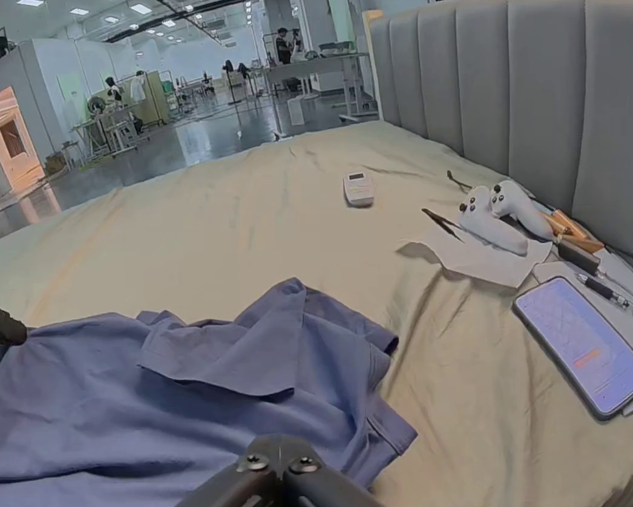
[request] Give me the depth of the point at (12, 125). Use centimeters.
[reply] 492.8
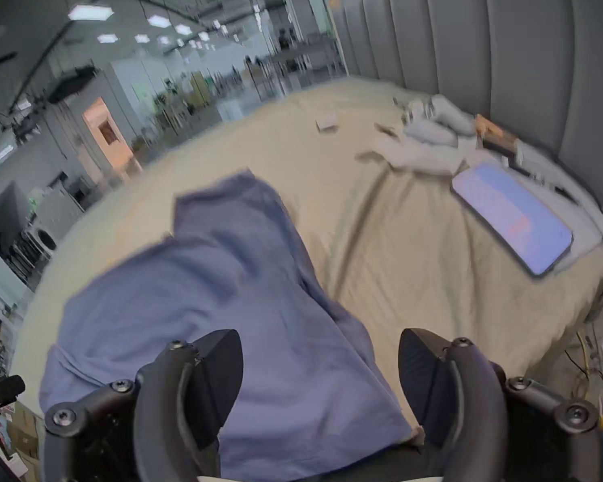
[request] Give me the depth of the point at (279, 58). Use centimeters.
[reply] 235.7
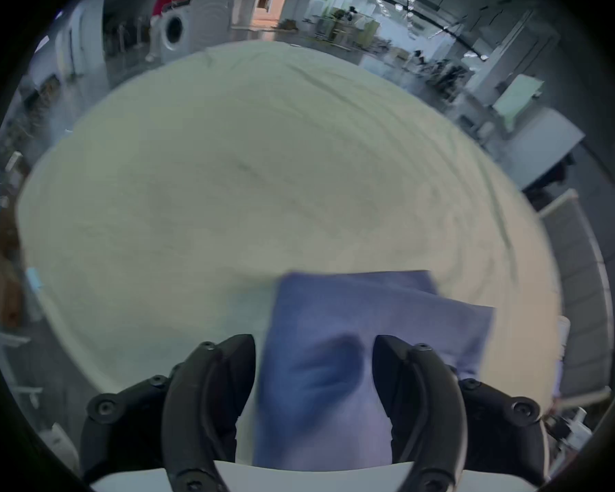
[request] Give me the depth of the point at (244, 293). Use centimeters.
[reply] 14.7
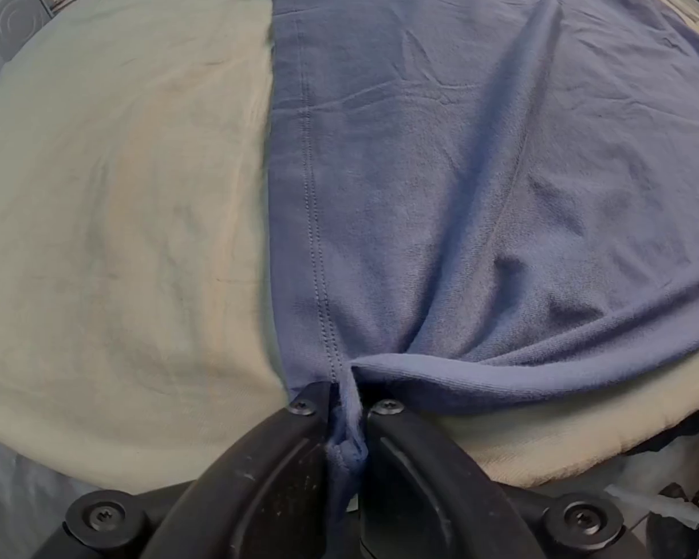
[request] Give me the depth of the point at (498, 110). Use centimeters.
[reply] 14.5
